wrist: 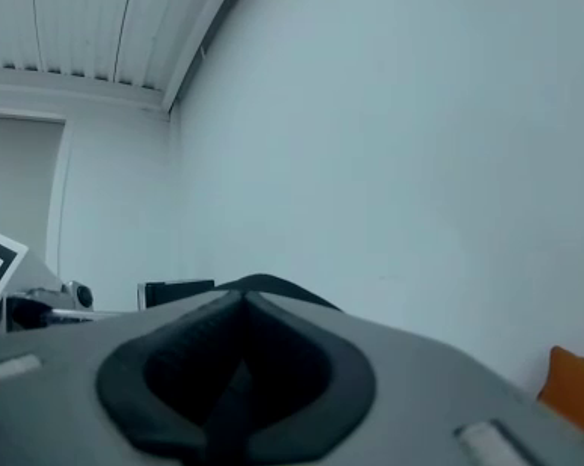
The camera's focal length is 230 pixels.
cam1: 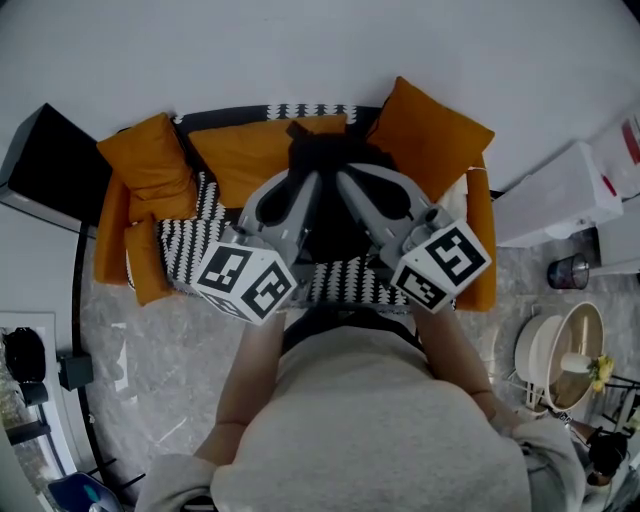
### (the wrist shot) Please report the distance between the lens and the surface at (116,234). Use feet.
4.9

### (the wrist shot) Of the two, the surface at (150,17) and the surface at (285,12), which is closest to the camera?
surface at (285,12)

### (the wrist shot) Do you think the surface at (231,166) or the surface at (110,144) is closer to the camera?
surface at (231,166)

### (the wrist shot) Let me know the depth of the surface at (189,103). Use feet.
5.4

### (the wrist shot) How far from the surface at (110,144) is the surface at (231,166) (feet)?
4.6

